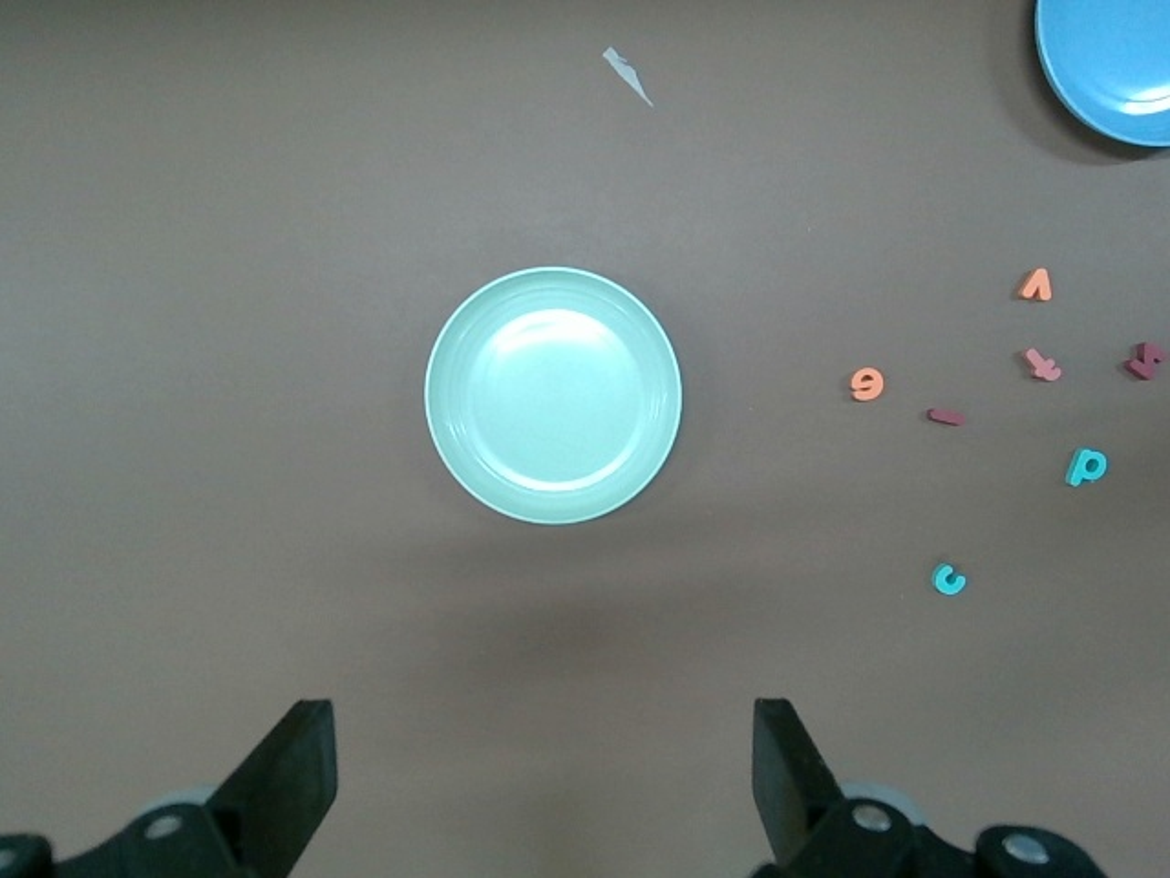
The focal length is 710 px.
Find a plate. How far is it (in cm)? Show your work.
Location: (554, 385)
Opposite edges: (553, 267), (553, 524)
Size in pixels = 524 - 267 = 257 px
Actual size ~ 19.8 cm
Depth = focal length * actual size / size in pixels = 710 * 19.8 / 257 = 54.7 cm
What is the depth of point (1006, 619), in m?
0.59
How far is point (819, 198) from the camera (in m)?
0.55
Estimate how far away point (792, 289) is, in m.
0.56
